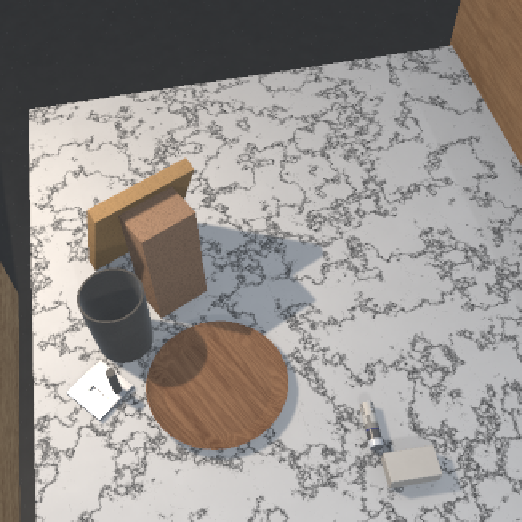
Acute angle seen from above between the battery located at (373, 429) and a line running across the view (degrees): 82
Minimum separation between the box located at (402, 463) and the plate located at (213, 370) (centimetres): 16.0
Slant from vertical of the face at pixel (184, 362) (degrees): 89
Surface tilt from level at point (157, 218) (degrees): 0
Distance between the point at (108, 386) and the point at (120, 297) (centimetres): 14.5
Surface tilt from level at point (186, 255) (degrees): 90
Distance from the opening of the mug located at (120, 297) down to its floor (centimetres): 12.4
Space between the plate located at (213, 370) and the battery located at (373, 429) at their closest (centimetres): 11.0
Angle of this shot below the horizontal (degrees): 53
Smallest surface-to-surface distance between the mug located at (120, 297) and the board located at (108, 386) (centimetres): 1.0
